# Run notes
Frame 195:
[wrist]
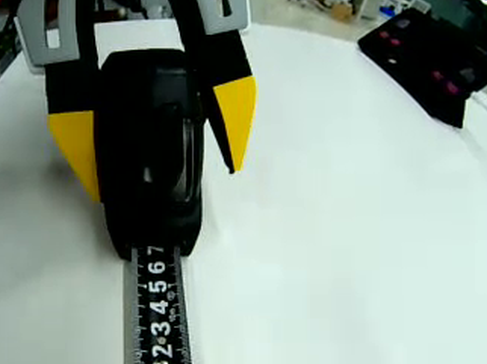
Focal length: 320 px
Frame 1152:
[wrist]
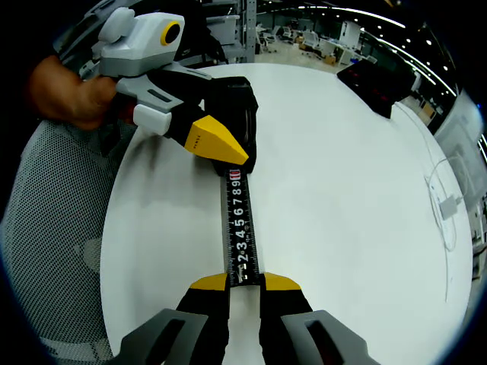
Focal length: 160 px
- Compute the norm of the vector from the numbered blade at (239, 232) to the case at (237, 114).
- Around 4.0 inches, point to point.
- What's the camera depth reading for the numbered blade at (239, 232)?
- Approximately 4.8 inches.
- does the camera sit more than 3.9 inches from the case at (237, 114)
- Yes.
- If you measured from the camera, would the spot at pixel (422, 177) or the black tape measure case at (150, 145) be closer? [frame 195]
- The black tape measure case at (150, 145), I think.
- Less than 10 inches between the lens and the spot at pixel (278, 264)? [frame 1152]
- Yes.
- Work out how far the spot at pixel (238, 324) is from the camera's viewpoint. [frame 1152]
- Close to 4.1 inches.
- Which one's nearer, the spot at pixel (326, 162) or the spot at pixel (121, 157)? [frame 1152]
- Going with the spot at pixel (326, 162).
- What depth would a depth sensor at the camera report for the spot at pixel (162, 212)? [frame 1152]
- I'd estimate 6.0 inches.
